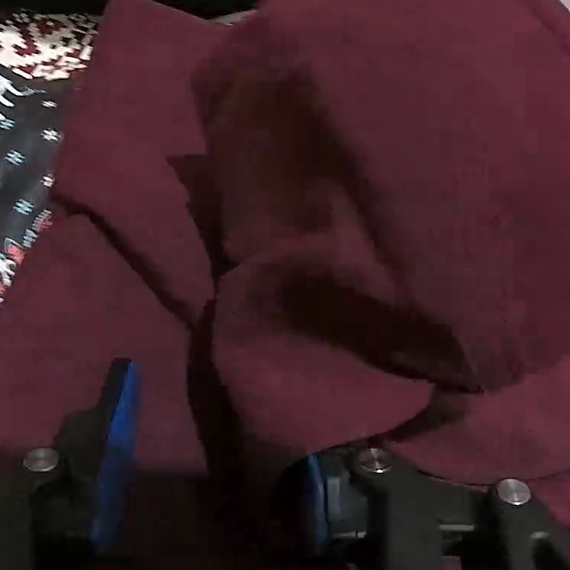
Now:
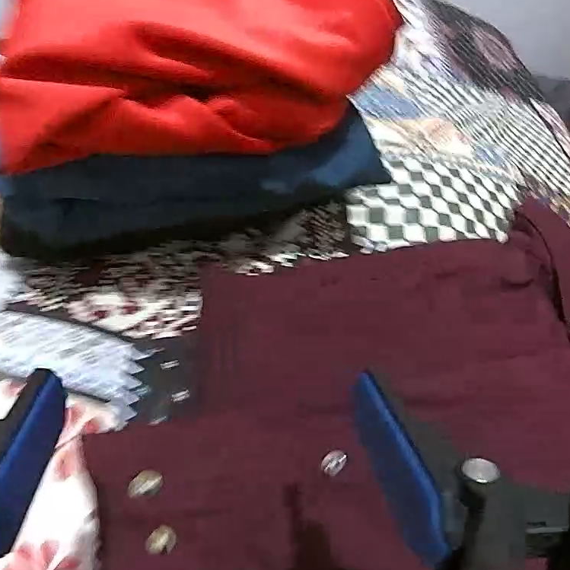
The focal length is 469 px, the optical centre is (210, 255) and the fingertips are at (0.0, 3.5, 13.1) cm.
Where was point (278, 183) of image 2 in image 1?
out of view
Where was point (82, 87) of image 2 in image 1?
out of view
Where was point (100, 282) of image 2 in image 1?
[5, 22]
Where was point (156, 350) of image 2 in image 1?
[38, 90]
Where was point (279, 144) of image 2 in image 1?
out of view
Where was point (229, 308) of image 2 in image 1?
[125, 32]
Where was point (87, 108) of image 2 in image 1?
out of view
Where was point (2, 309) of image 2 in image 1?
out of view
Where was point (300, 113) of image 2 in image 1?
out of view
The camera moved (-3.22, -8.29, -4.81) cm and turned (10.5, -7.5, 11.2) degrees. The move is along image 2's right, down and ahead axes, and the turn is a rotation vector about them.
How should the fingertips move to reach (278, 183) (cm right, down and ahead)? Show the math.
Same point in image 1: out of view, so can't triangulate
Depth by eye ~ 25.9 cm
Right of the camera ~ 3.9 cm
Down from the camera ~ -4.1 cm
From the fingertips = (right, down, depth) - fingertips = (3.9, -4.1, 25.9) - (0.0, 3.5, 13.1) = (3.9, -7.6, 12.8) cm
Is that point where the fingertips would close? no
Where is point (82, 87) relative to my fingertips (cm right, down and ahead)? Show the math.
Same point in image 1: out of view, so can't triangulate
Depth by eye ~ 18.9 cm
Right of the camera ~ -5.5 cm
Down from the camera ~ -7.3 cm
From the fingertips = (right, down, depth) - fingertips = (-5.5, -7.3, 18.9) - (0.0, 3.5, 13.1) = (-5.5, -10.8, 5.8) cm
Is that point where the fingertips would close? no
